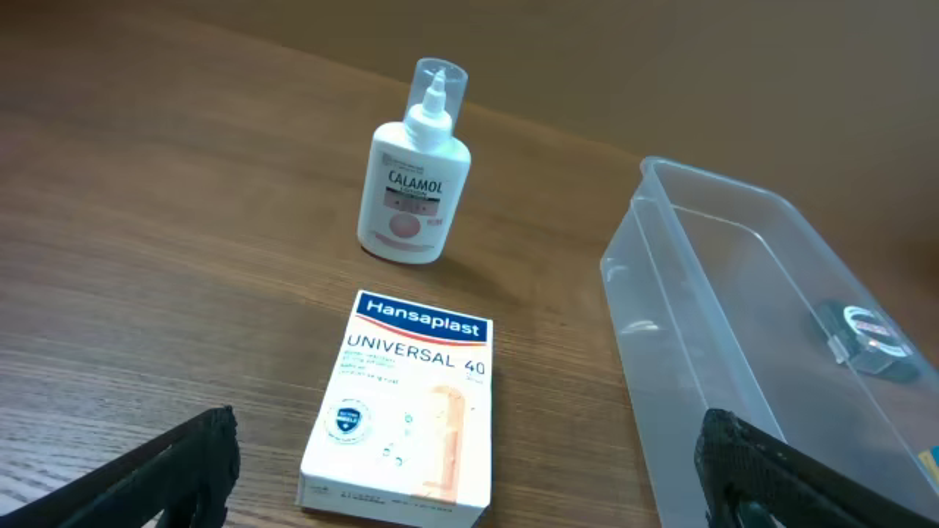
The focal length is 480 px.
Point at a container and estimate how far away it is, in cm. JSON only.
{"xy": [728, 283], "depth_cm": 39.8}
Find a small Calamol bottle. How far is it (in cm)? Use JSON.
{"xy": [418, 159], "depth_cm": 28.7}
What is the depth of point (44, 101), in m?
0.371
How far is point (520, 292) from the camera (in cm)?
36.3
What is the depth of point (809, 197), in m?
0.641
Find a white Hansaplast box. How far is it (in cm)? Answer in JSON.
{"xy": [396, 467], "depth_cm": 20.3}
